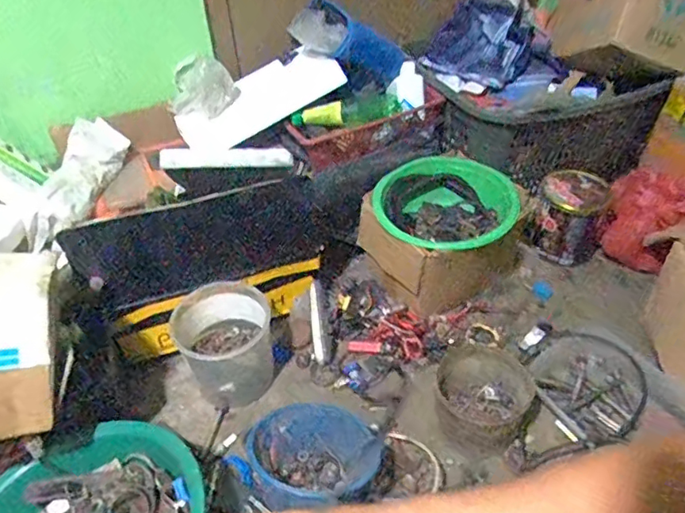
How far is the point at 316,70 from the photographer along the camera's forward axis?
1080 mm

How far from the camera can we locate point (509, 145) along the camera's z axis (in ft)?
4.177

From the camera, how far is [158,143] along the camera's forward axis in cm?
109.6

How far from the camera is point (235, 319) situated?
101.3cm

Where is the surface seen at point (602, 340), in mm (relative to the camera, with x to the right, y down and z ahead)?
(469, 151, 1006)

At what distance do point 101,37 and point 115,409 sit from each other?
0.660 metres

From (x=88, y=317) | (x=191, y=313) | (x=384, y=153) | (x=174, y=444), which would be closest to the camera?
(x=174, y=444)

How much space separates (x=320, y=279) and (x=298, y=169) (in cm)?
22.2

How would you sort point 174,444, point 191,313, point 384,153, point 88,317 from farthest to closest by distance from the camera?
point 384,153
point 191,313
point 88,317
point 174,444

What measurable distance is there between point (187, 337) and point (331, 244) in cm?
32.2

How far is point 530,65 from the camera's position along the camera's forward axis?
44.15 inches

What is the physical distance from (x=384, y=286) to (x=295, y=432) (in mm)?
354

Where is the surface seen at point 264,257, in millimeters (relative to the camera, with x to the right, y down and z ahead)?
(-138, 2, 986)

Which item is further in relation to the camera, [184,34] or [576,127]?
[576,127]

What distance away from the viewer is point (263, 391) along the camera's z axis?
988 mm

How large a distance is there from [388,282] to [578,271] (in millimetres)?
429

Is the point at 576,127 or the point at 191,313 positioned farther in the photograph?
the point at 576,127

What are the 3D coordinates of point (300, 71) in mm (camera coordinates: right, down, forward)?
(-81, -362, 1091)

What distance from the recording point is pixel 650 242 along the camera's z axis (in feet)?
3.822

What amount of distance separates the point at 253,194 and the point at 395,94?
0.375 metres

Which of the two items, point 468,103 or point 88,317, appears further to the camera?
point 468,103

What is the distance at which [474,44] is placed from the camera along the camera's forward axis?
1191 mm

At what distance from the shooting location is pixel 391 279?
1.110m
